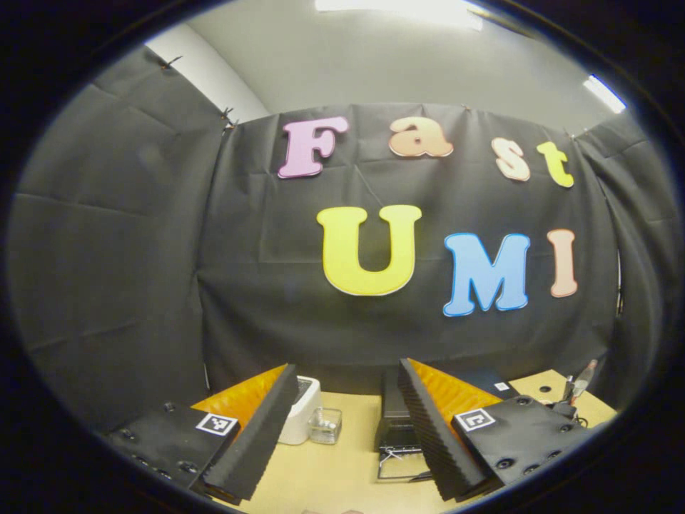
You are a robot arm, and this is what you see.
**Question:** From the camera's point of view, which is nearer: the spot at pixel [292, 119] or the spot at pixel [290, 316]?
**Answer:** The spot at pixel [290, 316]

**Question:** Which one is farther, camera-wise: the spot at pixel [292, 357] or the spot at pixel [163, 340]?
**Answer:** The spot at pixel [292, 357]

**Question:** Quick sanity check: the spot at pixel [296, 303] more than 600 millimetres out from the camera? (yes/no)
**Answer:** Yes

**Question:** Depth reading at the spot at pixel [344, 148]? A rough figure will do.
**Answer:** 844 millimetres

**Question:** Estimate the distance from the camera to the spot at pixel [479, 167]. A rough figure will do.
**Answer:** 728 millimetres

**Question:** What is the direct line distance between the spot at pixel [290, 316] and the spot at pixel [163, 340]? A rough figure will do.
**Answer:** 481 millimetres

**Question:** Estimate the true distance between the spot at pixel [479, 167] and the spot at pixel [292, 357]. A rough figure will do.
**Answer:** 1101 millimetres

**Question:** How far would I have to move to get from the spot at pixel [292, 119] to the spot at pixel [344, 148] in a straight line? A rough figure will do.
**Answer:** 367 millimetres

